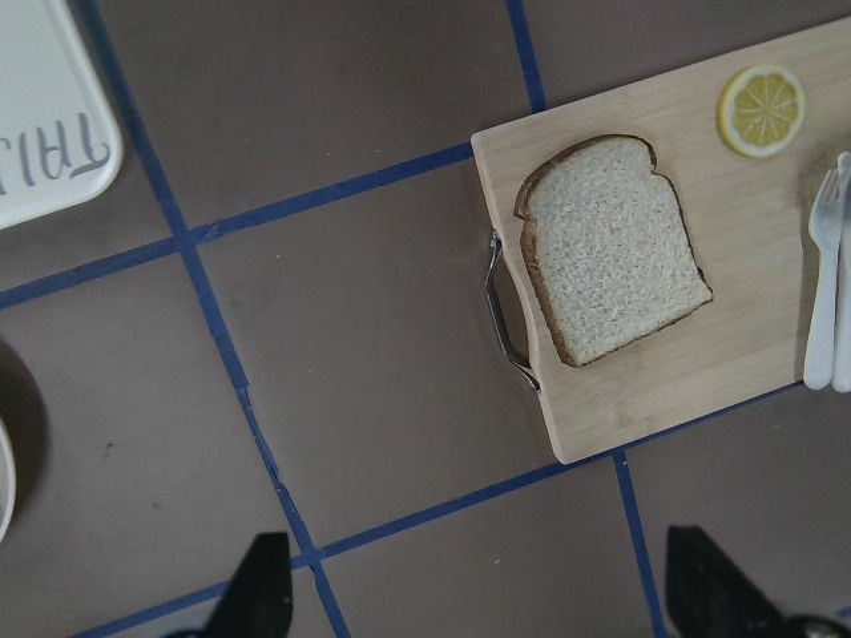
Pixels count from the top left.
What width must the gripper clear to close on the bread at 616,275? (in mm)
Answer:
Approximately 104 mm.
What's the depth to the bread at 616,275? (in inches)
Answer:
Approximately 16.1 in.
